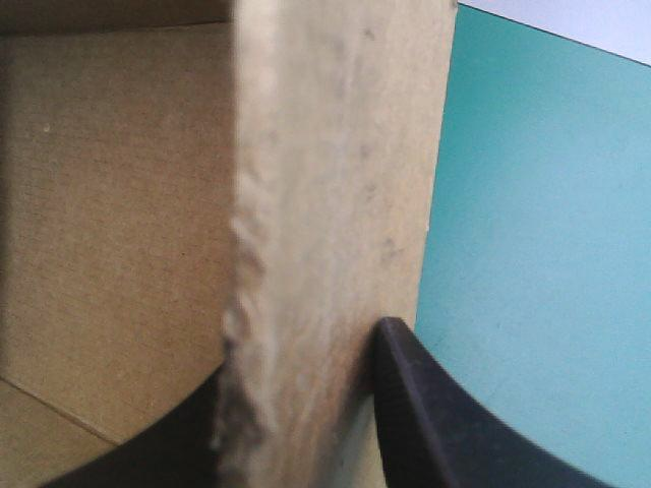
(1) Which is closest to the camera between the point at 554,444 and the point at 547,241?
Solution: the point at 554,444
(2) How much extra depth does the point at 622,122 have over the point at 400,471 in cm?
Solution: 29.6 cm
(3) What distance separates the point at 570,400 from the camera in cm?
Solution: 31.9 cm
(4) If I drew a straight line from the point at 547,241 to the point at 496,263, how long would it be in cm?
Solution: 3.9 cm
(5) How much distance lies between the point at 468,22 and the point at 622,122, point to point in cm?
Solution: 15.9 cm
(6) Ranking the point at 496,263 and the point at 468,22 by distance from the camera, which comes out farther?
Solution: the point at 468,22
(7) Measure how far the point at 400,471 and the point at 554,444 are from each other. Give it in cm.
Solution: 27.2 cm
